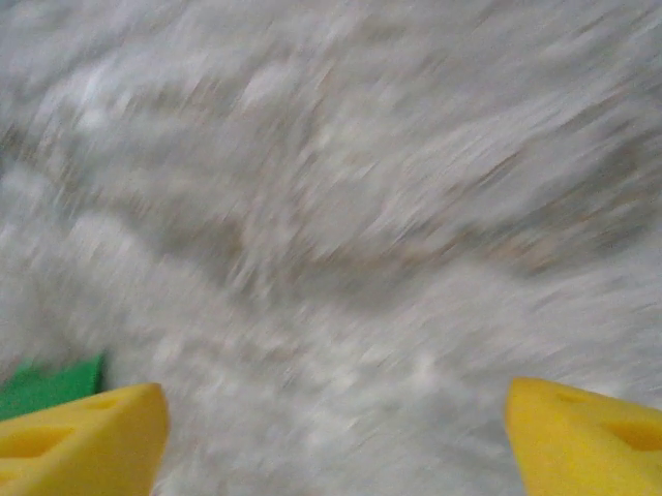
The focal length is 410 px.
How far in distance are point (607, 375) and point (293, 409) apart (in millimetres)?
164

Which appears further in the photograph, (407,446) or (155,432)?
(407,446)

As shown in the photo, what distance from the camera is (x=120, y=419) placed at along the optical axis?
0.076 metres

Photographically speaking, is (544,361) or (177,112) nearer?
(544,361)

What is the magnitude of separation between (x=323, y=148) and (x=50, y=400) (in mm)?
256

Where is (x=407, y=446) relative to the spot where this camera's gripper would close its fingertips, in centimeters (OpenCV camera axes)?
(3.8, 6.9, 11.8)

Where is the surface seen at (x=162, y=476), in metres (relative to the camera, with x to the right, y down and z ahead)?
(-0.106, 0.143, 0.251)

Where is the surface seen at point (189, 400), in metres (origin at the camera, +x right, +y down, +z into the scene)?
(-0.092, 0.098, 0.258)

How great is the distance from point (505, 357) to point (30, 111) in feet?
1.548

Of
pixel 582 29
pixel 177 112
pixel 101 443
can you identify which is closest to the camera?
pixel 101 443

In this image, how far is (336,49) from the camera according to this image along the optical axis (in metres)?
0.293

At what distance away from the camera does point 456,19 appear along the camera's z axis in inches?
10.54

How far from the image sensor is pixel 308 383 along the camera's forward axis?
0.236 meters

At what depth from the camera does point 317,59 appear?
0.296m

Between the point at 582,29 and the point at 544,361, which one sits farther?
the point at 582,29

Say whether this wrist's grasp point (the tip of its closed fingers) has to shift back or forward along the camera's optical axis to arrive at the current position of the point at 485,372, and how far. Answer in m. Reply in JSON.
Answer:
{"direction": "forward", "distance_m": 0.115}

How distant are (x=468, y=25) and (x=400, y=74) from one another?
53mm

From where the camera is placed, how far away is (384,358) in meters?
0.226

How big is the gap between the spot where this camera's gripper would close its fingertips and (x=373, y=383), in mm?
139

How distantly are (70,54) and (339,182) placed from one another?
333 millimetres

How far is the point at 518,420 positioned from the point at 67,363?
322 millimetres

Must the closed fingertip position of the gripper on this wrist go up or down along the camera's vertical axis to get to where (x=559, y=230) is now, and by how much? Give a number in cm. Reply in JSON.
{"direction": "up", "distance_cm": 4.5}

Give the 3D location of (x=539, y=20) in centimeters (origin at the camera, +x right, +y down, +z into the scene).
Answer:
(12.9, -14.2, 24.9)

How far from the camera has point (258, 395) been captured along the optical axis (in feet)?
0.802

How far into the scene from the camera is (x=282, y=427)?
0.235m

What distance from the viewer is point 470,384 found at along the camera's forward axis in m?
0.209

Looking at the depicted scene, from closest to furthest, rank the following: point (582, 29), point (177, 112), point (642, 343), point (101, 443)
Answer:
point (101, 443)
point (642, 343)
point (582, 29)
point (177, 112)
